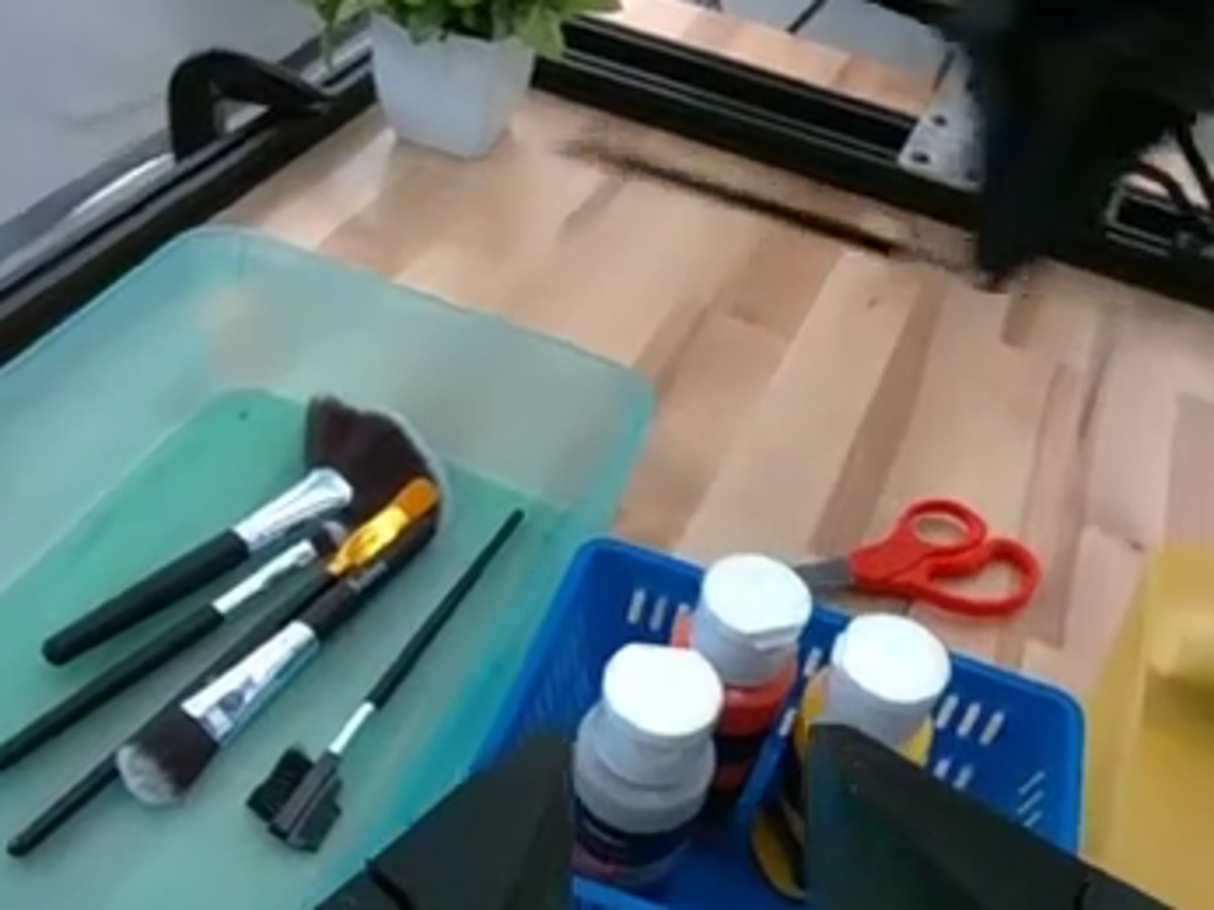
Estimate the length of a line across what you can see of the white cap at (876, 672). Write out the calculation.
Physical span ≈ 2.6 cm
Opposite edges: (833, 656), (938, 696)
Span in the image = √((938 − 833)² + (696 − 656)²) = 112 px
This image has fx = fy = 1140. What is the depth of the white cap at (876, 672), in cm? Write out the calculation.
Distance = focal length × physical span ÷ span in the image = 1140 × 2.6 ÷ 112 = 26.5 cm
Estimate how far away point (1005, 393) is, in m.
0.521
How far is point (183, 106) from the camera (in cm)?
57.5
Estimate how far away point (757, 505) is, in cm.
45.0
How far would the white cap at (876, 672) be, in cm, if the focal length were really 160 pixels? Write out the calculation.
Distance = focal length × physical span ÷ span in the image = 160 × 2.6 ÷ 112 = 3.7 cm
